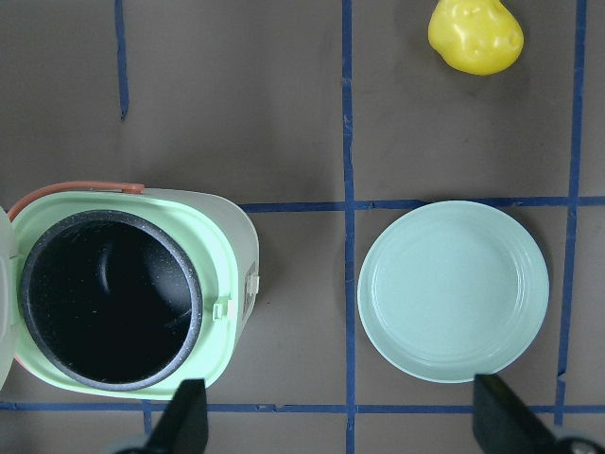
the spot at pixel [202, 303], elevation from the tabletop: 18 centimetres
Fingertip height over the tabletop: 33 centimetres
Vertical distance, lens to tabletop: 49 centimetres
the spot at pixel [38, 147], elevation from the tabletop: 0 centimetres
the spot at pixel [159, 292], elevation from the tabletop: 6 centimetres
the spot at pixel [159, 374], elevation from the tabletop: 18 centimetres
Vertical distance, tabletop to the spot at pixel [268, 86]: 0 centimetres
